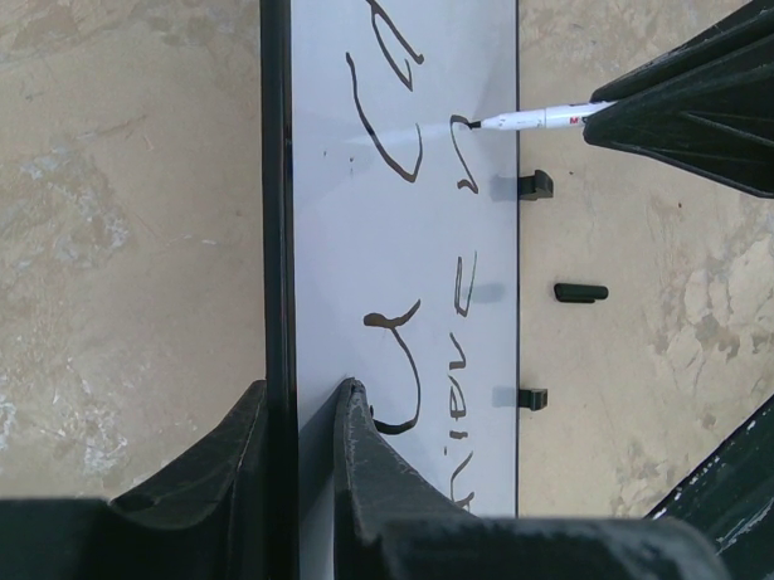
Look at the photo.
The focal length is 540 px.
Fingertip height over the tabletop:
218 mm
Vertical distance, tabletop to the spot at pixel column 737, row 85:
203 mm
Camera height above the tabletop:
364 mm
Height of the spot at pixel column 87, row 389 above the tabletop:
0 mm
